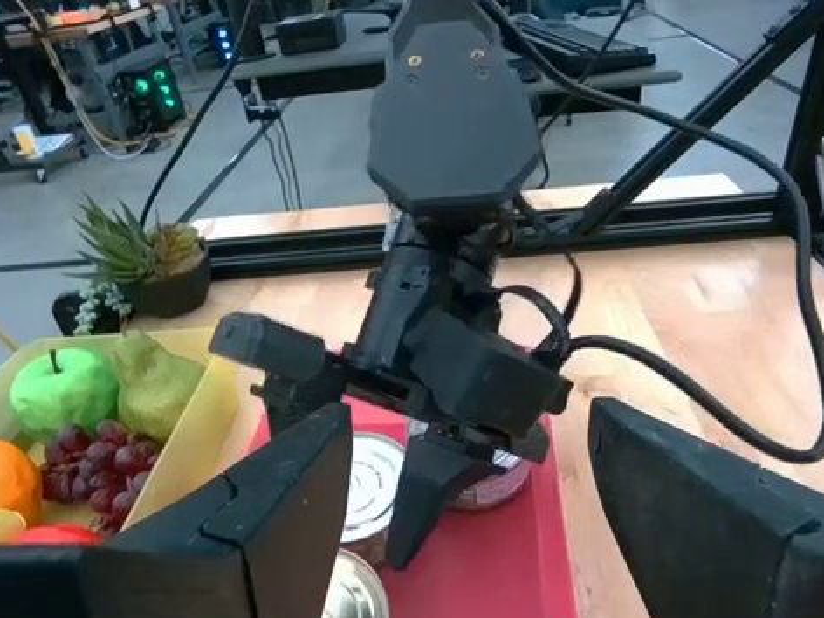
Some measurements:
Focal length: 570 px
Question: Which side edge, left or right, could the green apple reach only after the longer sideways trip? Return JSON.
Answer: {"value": "right"}

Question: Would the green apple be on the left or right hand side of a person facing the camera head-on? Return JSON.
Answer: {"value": "right"}

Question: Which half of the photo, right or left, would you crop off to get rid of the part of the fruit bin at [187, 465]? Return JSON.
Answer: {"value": "left"}

